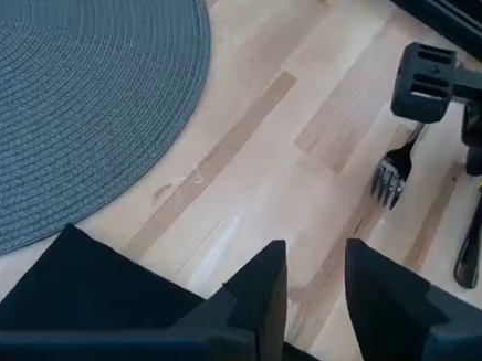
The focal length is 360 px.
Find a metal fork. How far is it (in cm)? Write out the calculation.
Position in the image: (393, 171)
Endpoints: (382, 157), (410, 167)
Size in the image = √((410 - 382)² + (167 - 157)²) = 30 px
Real size ≈ 2.4 cm
Distance from the camera = focal length × real size / size in the image = 360 × 2.4 / 30 = 28.8 cm
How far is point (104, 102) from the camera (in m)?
0.253
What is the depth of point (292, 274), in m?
0.239
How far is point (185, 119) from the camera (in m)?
0.263
